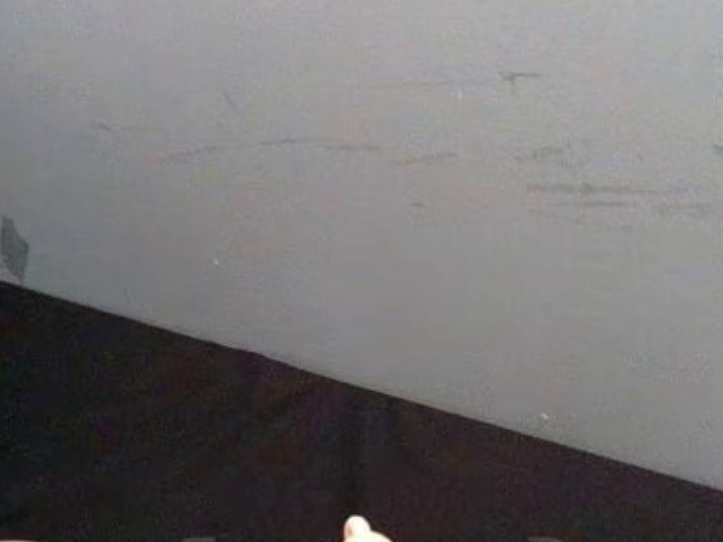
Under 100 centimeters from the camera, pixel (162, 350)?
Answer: yes
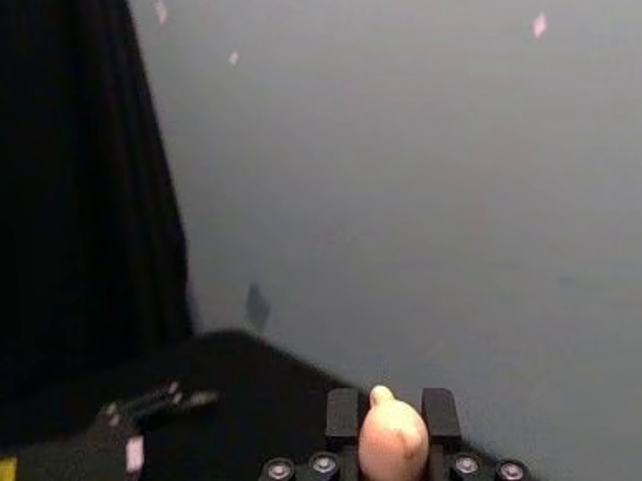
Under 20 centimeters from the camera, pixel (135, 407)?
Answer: no
